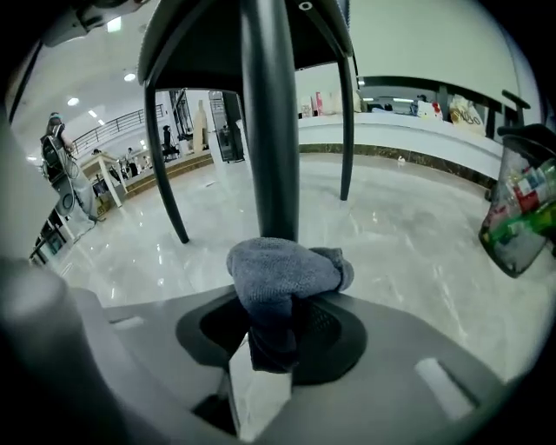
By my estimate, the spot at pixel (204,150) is 2.569 m from the camera.
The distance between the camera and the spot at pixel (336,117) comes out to 1.013 m.
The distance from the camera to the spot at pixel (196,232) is 0.351 m.
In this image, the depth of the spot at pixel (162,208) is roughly 0.610 m.
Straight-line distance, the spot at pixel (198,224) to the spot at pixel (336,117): 1.441 m.
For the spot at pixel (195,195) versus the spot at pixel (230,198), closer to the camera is the spot at pixel (230,198).
